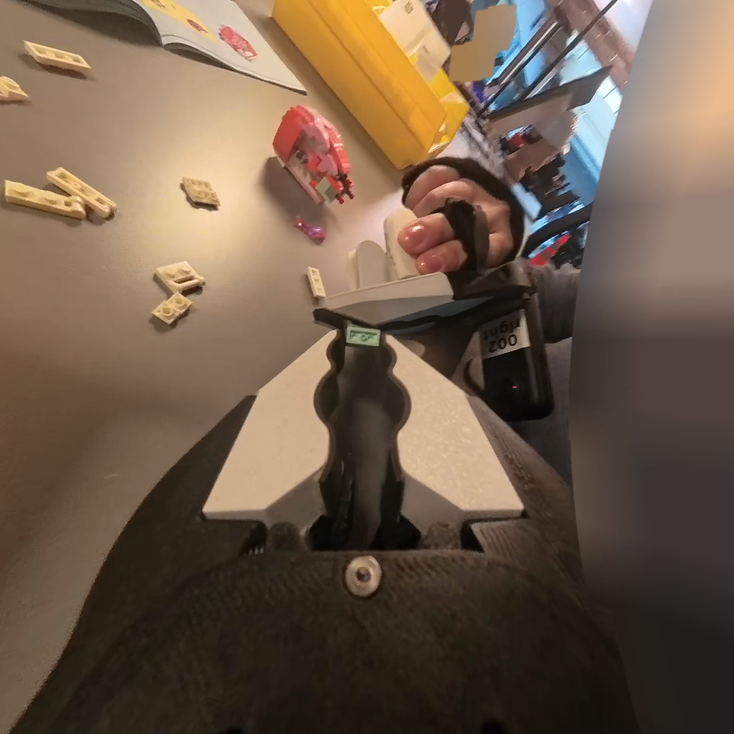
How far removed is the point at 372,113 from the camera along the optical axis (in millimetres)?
450

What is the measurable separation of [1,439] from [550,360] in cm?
32.6

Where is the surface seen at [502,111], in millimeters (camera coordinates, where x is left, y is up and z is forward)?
(-394, 743, 896)

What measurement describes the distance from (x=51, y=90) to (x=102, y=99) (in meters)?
0.02

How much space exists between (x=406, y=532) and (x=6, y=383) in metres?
0.17

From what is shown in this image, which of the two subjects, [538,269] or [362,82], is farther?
[362,82]

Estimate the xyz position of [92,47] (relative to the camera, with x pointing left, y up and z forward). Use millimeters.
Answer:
(165, 192, 185)

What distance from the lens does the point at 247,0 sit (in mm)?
399

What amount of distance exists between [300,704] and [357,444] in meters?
0.14

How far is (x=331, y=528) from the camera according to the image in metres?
0.14

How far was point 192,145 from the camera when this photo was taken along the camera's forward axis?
8.01 inches

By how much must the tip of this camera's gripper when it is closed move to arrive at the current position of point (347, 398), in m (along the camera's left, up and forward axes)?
(0.012, -0.035, 0.039)

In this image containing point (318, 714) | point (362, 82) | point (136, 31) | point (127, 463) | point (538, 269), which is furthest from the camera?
point (362, 82)

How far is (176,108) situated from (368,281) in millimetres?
182

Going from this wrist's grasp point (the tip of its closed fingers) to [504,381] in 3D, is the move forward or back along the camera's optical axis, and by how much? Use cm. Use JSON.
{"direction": "forward", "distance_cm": 7.9}

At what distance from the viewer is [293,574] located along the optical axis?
50 mm

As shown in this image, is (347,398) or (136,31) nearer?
(347,398)

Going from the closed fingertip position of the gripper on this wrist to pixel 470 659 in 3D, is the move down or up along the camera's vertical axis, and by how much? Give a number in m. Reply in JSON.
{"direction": "down", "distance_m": 0.055}

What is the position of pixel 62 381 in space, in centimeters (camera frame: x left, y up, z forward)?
(10.4, -0.5, 10.5)

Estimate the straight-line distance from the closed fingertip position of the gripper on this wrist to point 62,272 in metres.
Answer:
0.12

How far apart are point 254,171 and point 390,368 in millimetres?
213

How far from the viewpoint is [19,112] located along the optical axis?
13.8 cm

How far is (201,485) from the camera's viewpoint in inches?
2.69

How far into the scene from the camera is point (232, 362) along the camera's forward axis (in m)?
0.15

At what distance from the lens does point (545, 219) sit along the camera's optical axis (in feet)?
14.94

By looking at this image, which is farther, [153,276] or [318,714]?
[153,276]

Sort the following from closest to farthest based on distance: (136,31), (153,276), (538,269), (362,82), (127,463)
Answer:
1. (127,463)
2. (153,276)
3. (136,31)
4. (538,269)
5. (362,82)
